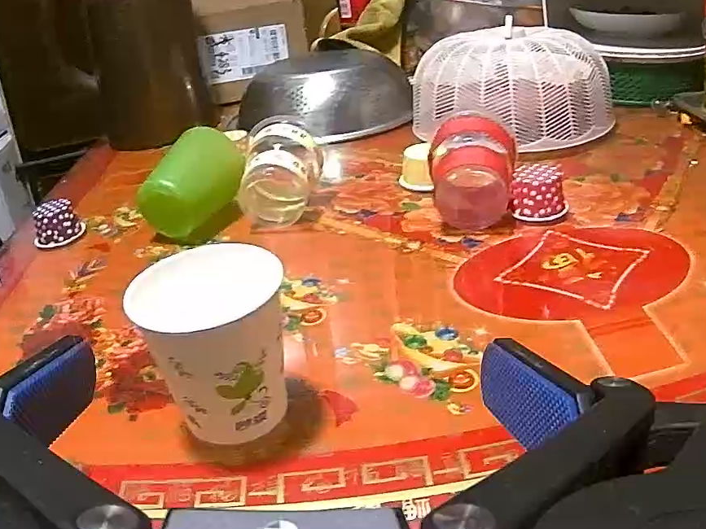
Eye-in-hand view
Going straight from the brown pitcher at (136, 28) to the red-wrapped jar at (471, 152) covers 454 mm.
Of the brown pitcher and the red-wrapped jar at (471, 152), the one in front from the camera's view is the red-wrapped jar.
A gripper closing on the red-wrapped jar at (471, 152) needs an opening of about 57 mm.
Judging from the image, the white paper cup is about 88 mm long.
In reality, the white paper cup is 54 mm wide.
